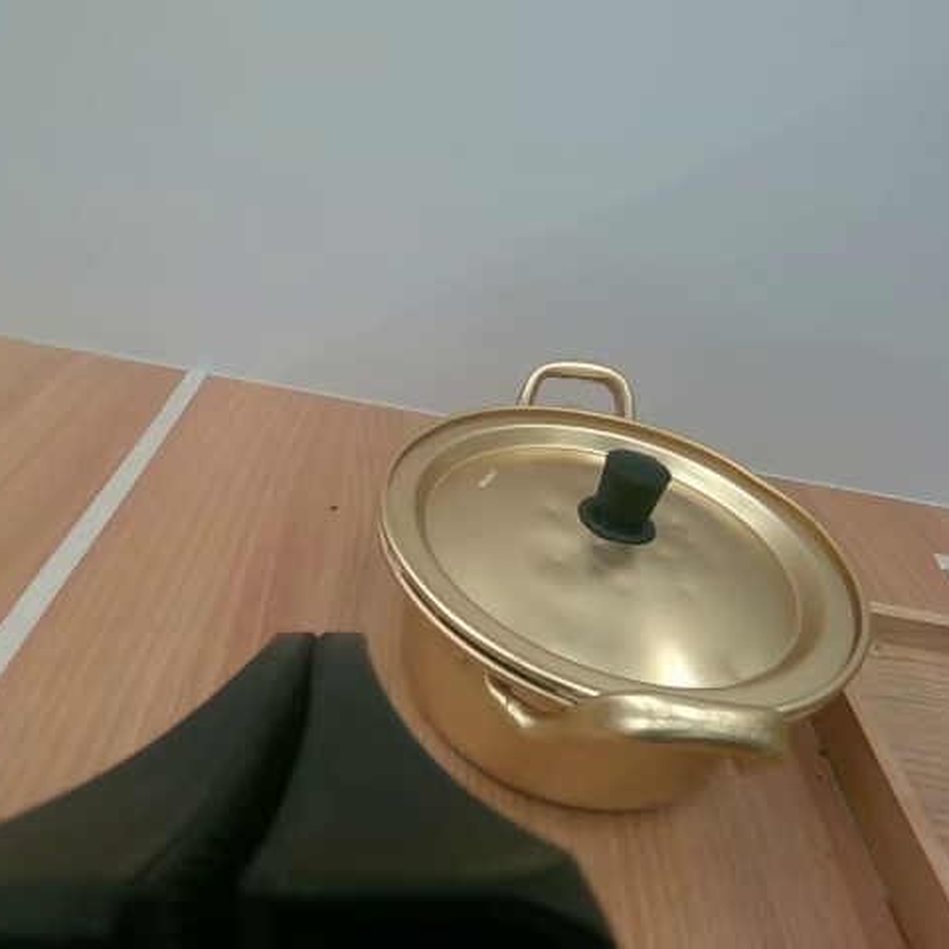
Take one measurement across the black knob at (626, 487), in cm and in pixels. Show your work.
Actual size ≈ 3.2 cm
Opposite edges: (612, 538), (636, 453)
Size in pixels = √((636 - 612)² + (538 - 453)²) = 88 px
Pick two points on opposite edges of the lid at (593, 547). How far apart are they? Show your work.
Actual size ≈ 16.8 cm
Opposite edges: (430, 429), (813, 706)
Size in pixels = √((813 - 430)² + (706 - 429)²) = 473 px
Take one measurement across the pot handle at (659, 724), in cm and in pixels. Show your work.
Actual size ≈ 7.8 cm
Opposite edges: (499, 704), (788, 740)
Size in pixels = √((788 - 499)² + (740 - 704)²) = 291 px
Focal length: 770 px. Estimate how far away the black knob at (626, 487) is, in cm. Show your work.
Distance = focal length × actual size / size in pixels = 770 × 3.2 / 88 = 28.0 cm
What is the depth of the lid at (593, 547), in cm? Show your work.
Distance = focal length × actual size / size in pixels = 770 × 16.8 / 473 = 27.3 cm
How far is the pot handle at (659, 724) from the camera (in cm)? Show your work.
Distance = focal length × actual size / size in pixels = 770 × 7.8 / 291 = 20.6 cm
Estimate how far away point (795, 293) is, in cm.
41.9
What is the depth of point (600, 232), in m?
0.412
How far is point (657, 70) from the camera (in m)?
0.364
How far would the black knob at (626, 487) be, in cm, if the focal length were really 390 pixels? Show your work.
Distance = focal length × actual size / size in pixels = 390 × 3.2 / 88 = 14.2 cm
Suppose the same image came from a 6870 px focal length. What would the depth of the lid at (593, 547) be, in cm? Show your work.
Distance = focal length × actual size / size in pixels = 6870 × 16.8 / 473 = 244.0 cm
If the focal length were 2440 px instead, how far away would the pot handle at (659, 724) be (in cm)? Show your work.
Distance = focal length × actual size / size in pixels = 2440 × 7.8 / 291 = 65.4 cm
